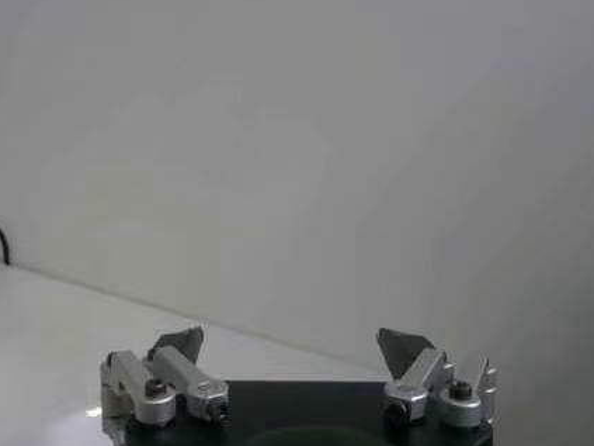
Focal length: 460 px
How far off is pixel (155,27) from whoever took this picture, in centimeters?
52.3 centimeters.
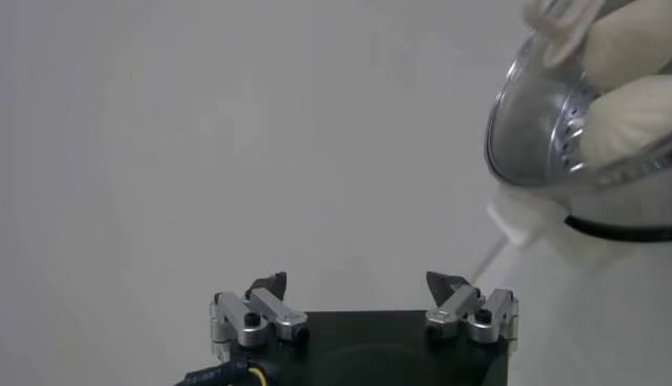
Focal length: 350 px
How far off is the steamer at (538,115) from whoever took this picture, in centimeters?
34.6 centimeters.
